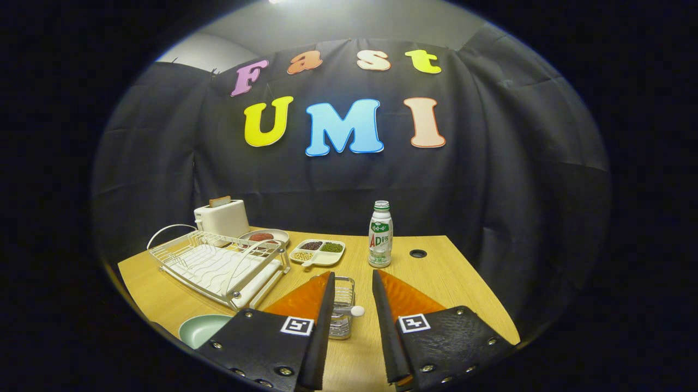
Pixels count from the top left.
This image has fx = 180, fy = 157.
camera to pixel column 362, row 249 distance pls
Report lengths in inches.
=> It's 22.3in away.
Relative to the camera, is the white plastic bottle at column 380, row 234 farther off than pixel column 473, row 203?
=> no
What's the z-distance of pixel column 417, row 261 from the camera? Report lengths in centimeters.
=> It's about 46.8cm away.
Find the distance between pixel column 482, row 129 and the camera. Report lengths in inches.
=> Somewhere near 24.1in.
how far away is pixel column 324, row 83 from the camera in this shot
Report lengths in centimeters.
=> Somewhere near 68.7cm.
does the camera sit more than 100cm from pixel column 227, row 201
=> no
